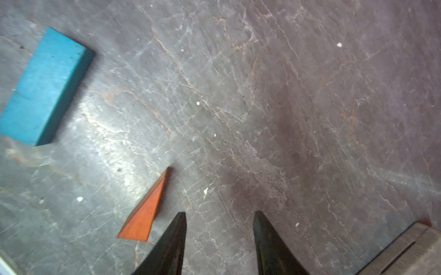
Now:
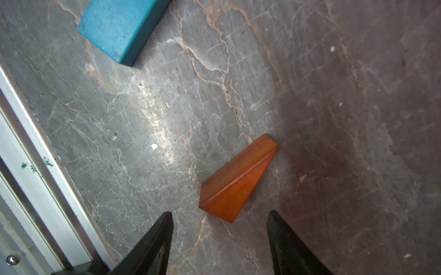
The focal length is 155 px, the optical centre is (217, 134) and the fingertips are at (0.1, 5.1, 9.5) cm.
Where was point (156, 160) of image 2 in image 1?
[84, 209]
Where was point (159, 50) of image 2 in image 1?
[71, 128]
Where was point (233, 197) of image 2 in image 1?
[142, 221]
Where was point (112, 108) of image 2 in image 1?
[37, 178]
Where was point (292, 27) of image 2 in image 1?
[167, 95]
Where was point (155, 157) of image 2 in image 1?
[82, 207]
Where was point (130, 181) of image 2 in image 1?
[62, 234]
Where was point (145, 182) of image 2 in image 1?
[77, 231]
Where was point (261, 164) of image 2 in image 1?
[157, 190]
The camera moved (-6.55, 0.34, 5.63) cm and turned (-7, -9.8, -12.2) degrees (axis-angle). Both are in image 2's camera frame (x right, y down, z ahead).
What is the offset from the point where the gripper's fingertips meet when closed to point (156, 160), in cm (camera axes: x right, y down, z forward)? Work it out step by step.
Same point in image 1: (84, 209)
Lens distortion: small
Without the rotation = (84, 209) rotated by (7, 9.8, 12.2) degrees = (119, 157)
Disparity in x = 119 − 156 = -37 px
Pixels from centre = 119 − 217 = -98 px
Depth = (focal length × move right − pixels from centre × move ahead) ÷ disparity = (155 × (-6.55) − (-98) × 5.63) ÷ (-37) = (-1015.25 − (-551.74)) ÷ (-37) = -463.51 ÷ (-37) = 12.5 cm
Right of the camera = (x − centre x) × depth ÷ focal length = (156 − 217) × 12.5 ÷ 155 = -4.9 cm
Down from the camera = (y − centre y) × depth ÷ focal length = (160 − 134) × 12.5 ÷ 155 = 2.1 cm
From the fingertips = (right, down, depth) − fingertips = (-4.9, 2.1, 12.5) − (0.1, 5.1, 9.5) = (-5.0, -3.0, 3.0) cm
Between the fingers? no
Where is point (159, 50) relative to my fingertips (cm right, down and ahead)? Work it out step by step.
Same point in image 1: (71, 128)
Lens distortion: small
Without the rotation = (71, 128) rotated by (7, 9.8, 12.2) degrees = (118, 86)
Disparity in x = 118 − 159 = -41 px
Pixels from centre = 118 − 217 = -99 px
Depth = (focal length × move right − pixels from centre × move ahead) ÷ disparity = (155 × (-6.55) − (-99) × 5.63) ÷ (-41) = (-1015.25 − (-557.37)) ÷ (-41) = -457.88 ÷ (-41) = 11.2 cm
Right of the camera ≈ -4.3 cm
Down from the camera ≈ -5.6 cm
From the fingertips = (right, down, depth) − fingertips = (-4.3, -5.6, 11.2) − (0.1, 5.1, 9.5) = (-4.4, -10.7, 1.7) cm
Between the fingers? no
